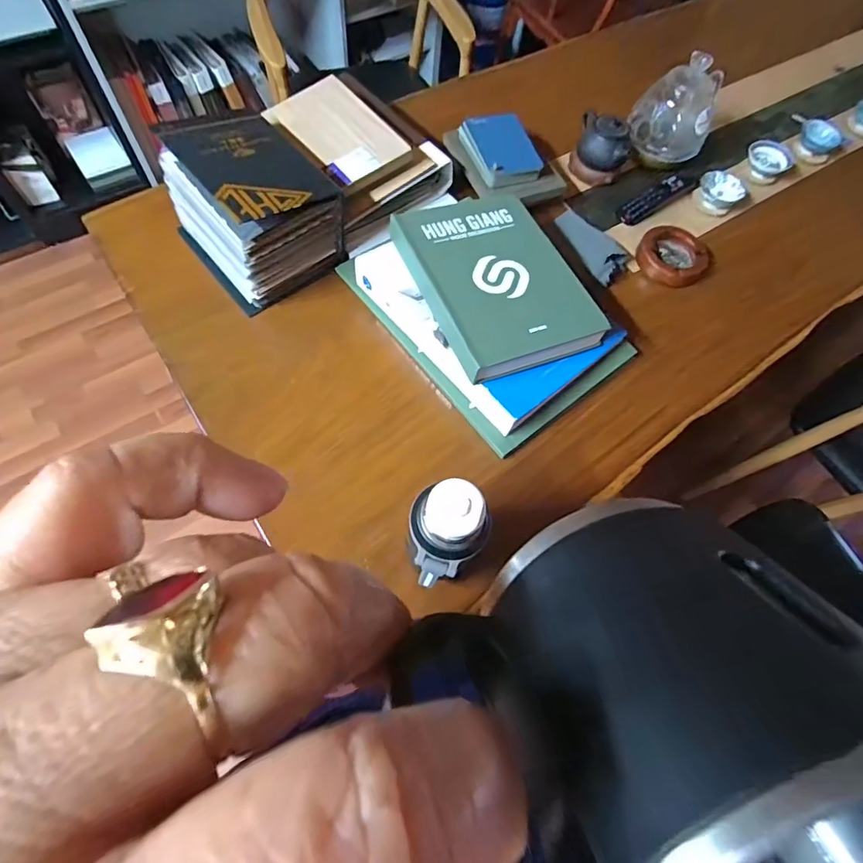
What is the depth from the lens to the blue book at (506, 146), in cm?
85.7
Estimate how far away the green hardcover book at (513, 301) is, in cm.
70.8
